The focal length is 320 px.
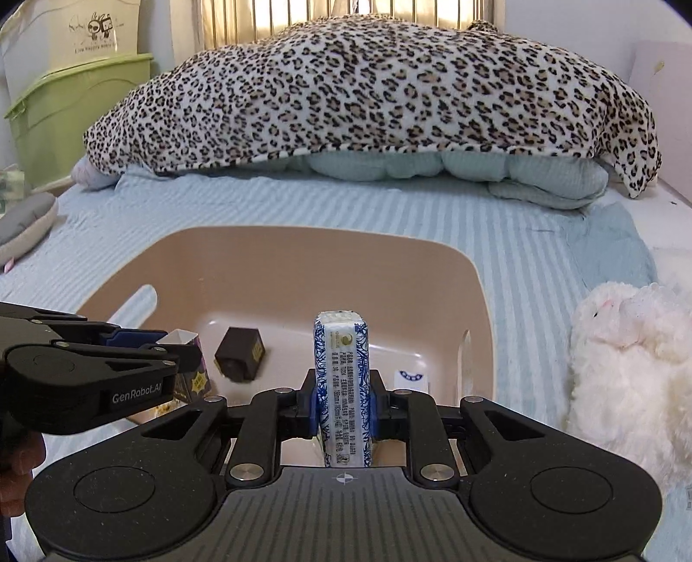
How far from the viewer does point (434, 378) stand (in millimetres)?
270

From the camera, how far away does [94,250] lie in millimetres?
475

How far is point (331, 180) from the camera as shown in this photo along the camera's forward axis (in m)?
0.66

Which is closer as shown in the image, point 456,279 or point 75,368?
point 75,368

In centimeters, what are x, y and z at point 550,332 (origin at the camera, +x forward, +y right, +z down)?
(31.6, 23.5, 3.3)

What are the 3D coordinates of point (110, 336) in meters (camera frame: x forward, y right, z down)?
(0.158, -0.142, 0.020)

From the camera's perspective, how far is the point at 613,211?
1.505ft

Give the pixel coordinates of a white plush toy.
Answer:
(627,368)

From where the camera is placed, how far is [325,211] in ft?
1.81

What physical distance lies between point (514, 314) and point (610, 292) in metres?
0.12

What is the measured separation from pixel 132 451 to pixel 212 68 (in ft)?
2.87

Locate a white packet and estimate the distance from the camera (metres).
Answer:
(411, 378), 0.271 metres

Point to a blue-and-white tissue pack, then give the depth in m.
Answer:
(342, 381), 0.106 m

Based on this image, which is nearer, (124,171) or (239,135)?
(239,135)

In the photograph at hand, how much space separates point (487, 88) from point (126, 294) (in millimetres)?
630

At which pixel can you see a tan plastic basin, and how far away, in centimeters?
(303, 260), 28.8 centimeters

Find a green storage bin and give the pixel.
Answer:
(78, 113)

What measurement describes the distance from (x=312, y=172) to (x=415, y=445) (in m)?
0.71

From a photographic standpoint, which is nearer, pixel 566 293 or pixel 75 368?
pixel 75 368

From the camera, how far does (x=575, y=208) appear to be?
0.56 m

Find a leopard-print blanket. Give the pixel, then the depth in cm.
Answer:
(368, 91), 51.1 cm

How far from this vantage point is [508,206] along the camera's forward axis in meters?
0.56

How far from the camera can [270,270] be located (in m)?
0.30
